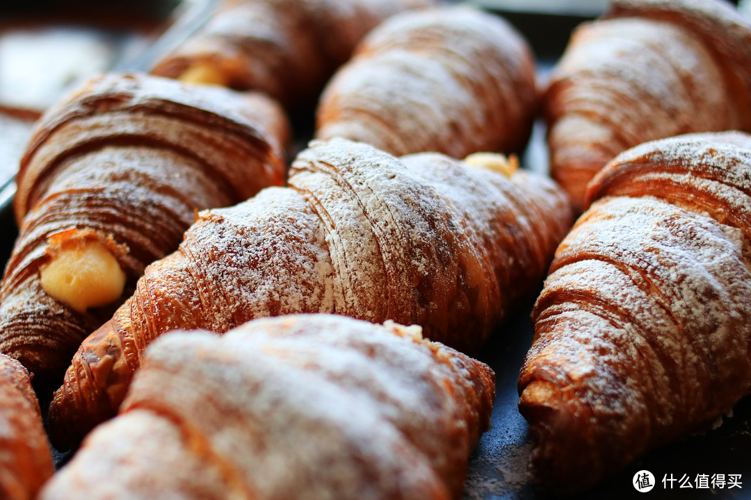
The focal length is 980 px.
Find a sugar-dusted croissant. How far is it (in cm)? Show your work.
Pixel: (335, 262)
Opposite edges: (80, 348), (564, 195)
Size in pixels = sqrt((564 - 80)^2 + (348 - 195)^2) = 508 px
True size: about 13.5 cm
Distance from the camera = focal length * true size / size in pixels = 980 * 13.5 / 508 = 26.0 cm
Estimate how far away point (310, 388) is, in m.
0.20
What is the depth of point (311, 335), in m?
0.22
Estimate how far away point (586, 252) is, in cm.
26.6
